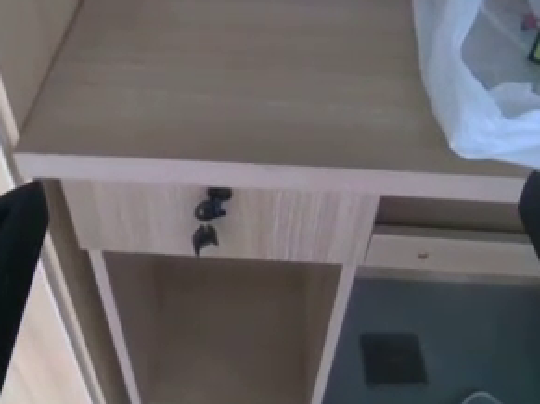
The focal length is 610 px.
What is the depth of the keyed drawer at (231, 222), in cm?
57.7
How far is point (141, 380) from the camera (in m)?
0.911
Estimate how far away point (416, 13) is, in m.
0.595
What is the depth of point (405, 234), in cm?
57.7
